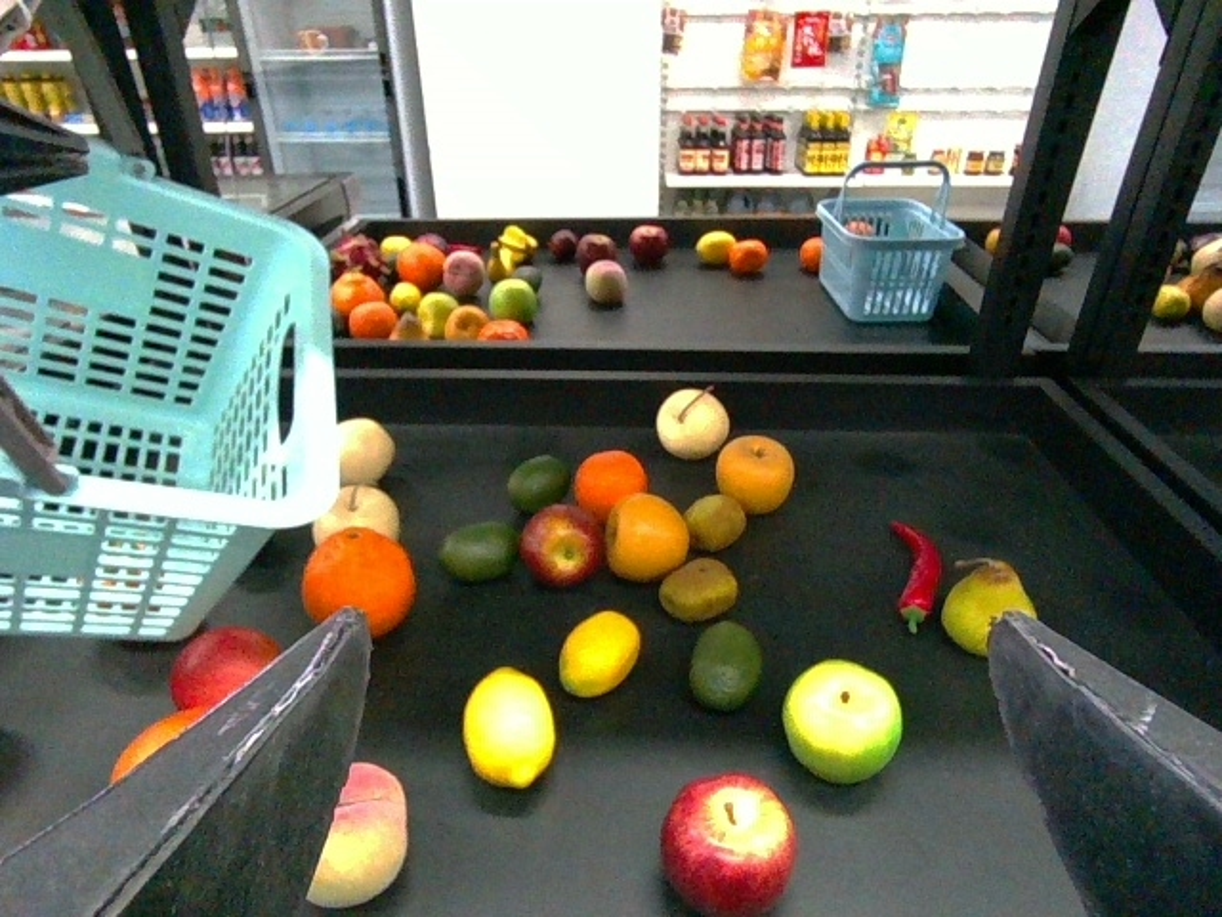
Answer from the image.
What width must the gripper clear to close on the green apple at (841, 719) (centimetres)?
About 8.3 centimetres
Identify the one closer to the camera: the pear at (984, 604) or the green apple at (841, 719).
The green apple
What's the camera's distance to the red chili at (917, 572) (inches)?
About 28.7 inches
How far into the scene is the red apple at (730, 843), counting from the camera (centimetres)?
About 45.0 centimetres
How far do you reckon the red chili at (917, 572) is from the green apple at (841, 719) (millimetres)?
About 244 millimetres
